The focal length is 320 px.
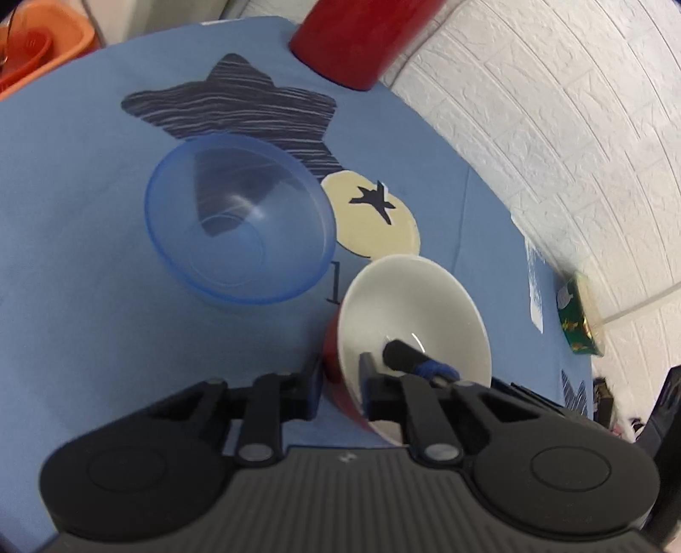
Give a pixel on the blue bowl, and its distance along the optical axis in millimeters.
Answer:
(238,230), 190 millimeters

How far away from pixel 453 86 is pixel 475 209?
0.20 m

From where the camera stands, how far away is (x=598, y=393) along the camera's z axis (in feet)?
2.13

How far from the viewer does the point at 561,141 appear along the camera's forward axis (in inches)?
14.99

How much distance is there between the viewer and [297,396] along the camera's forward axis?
9.9 cm

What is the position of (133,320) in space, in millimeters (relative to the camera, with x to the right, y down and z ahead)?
(-111, 19, 133)

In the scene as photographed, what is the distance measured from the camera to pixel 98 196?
0.14m

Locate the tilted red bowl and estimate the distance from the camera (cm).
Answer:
[415,323], 20.3 cm

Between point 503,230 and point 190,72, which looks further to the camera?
point 503,230

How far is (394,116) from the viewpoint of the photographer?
0.39 meters

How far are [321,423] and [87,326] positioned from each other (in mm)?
140

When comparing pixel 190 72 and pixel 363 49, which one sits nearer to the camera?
pixel 190 72

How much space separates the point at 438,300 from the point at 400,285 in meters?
0.03

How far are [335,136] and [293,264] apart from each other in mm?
171

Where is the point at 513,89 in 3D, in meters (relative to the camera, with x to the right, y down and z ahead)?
(0.239, -0.285, 0.361)

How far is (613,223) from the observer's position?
0.42 metres

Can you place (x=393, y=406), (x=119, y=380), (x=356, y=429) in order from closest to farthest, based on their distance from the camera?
(x=393, y=406) → (x=119, y=380) → (x=356, y=429)

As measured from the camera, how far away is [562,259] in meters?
0.52

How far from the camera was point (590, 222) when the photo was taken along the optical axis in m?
0.44
